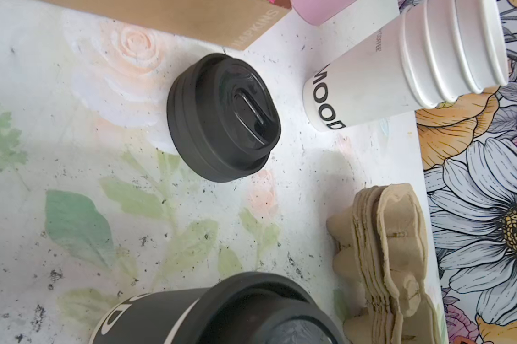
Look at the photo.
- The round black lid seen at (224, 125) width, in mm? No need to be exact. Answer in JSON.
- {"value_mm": 86}
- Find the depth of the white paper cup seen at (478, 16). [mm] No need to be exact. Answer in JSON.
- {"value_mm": 222}
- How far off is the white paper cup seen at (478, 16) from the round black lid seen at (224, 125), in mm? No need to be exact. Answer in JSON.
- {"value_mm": 200}
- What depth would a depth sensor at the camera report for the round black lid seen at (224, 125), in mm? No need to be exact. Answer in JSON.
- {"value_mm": 208}
